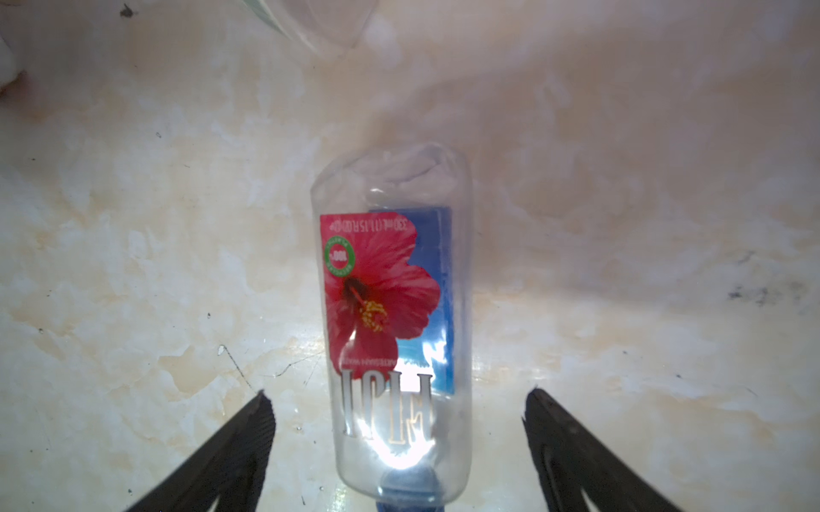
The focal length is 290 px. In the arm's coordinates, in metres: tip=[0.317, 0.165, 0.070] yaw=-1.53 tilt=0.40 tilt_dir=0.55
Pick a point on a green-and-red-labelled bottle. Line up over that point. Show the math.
Green-and-red-labelled bottle: at (380, 290)
Spot straight below the gripper: (398, 395)
Gap right in the image ≈ -0.007 m
Gap up in the image ≈ 0.035 m
Image right, in the arm's axes = (cos(yaw), sin(yaw)) = (cos(-1.53), sin(-1.53)) = (0.041, -0.999)
Image up, in the arm's axes = (-sin(yaw), cos(yaw)) = (0.999, 0.041)
Move = gap right * image right + gap up * image up = -0.007 * (0.041, -0.999) + 0.035 * (0.999, 0.041) = (0.035, 0.008) m
Target = tip + move = (0.317, 0.165) + (0.035, 0.008) = (0.352, 0.173) m
Length of the move = sqrt(0.035^2 + 0.008^2) = 0.036 m
Lined up before moving (within 0.02 m)? 0.036 >= 0.02, so no
